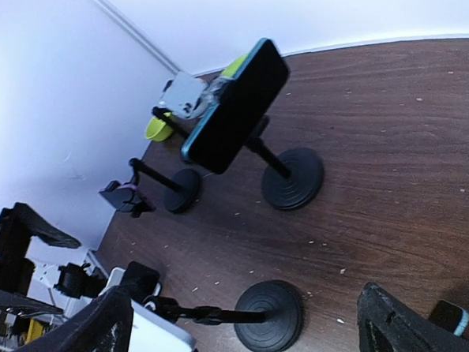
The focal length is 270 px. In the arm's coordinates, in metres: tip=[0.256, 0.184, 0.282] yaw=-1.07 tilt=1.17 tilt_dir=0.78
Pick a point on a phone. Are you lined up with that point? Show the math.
Phone: at (215, 142)
Spot straight below the gripper: (366, 317)
Error right in the image ~ -0.070 m
Error up in the image ~ 0.164 m
Image right, in the arm's axes = (cos(yaw), sin(yaw)) = (cos(-1.07), sin(-1.07)) = (0.480, -0.877)
Image up, in the arm's axes = (-sin(yaw), cos(yaw)) = (0.877, 0.480)
Move = error right * image right + error up * image up = -0.070 * (0.480, -0.877) + 0.164 * (0.877, 0.480) = (0.110, 0.140) m
New position = tip + move = (0.256, 0.184) + (0.110, 0.140) = (0.366, 0.324) m
Length of the move = sqrt(0.110**2 + 0.140**2) = 0.178 m
Lined up (within 0.02 m)? 0.178 >= 0.02, so no
